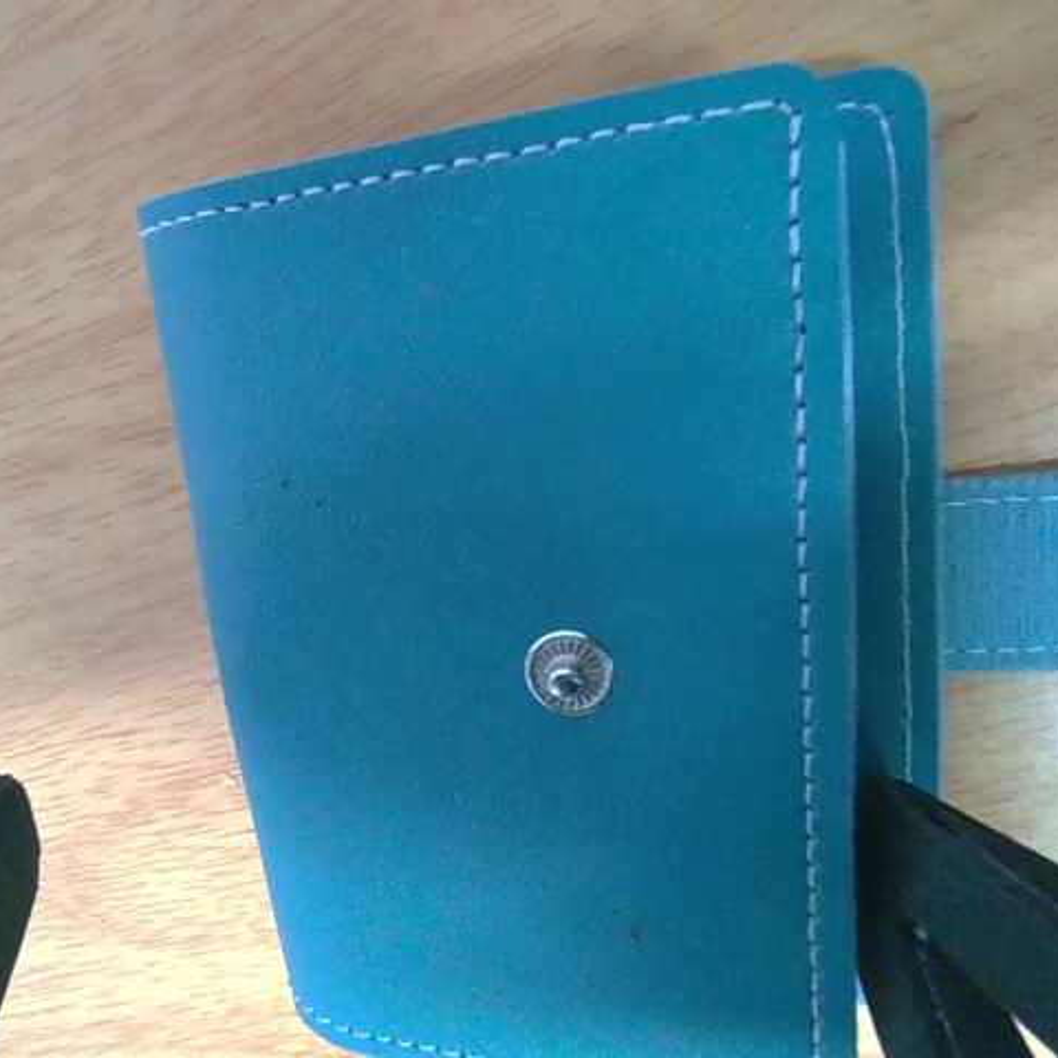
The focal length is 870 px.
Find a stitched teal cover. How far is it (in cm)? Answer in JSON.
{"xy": [512, 380], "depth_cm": 7.9}
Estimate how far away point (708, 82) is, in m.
0.069
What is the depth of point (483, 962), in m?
0.095
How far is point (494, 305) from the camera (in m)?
0.077
